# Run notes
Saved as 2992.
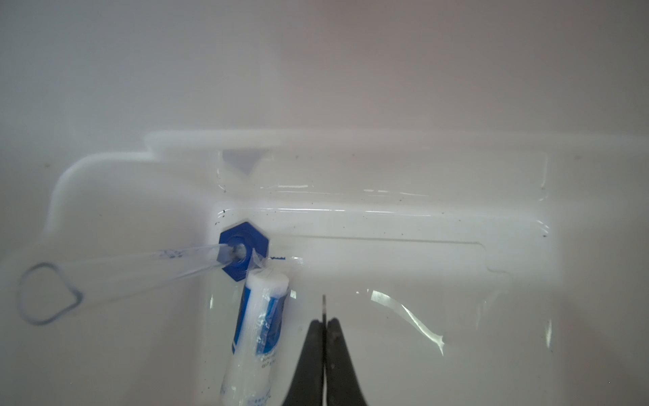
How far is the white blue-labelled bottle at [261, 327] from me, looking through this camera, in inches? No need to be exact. 6 inches
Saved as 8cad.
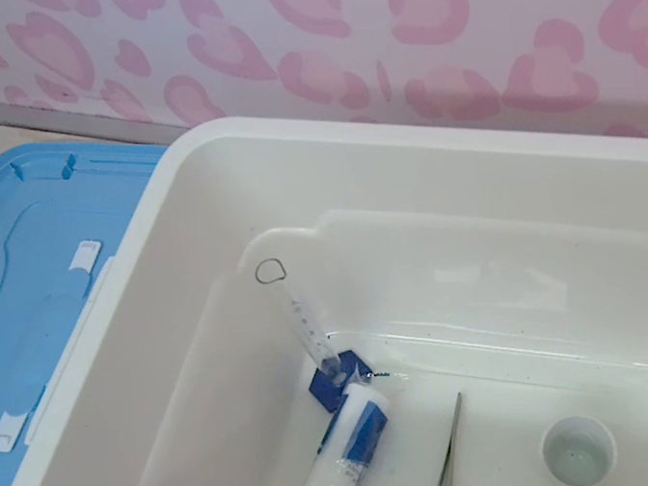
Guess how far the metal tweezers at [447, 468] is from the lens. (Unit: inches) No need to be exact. 16 inches
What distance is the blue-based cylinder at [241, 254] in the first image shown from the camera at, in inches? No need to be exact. 7 inches
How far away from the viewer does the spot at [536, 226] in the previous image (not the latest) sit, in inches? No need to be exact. 7 inches
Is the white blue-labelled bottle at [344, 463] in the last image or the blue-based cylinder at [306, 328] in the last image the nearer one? The white blue-labelled bottle
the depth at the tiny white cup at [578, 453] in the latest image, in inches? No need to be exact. 15 inches
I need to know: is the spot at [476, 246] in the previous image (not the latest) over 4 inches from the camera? Yes
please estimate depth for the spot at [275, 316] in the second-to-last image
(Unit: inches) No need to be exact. 6 inches
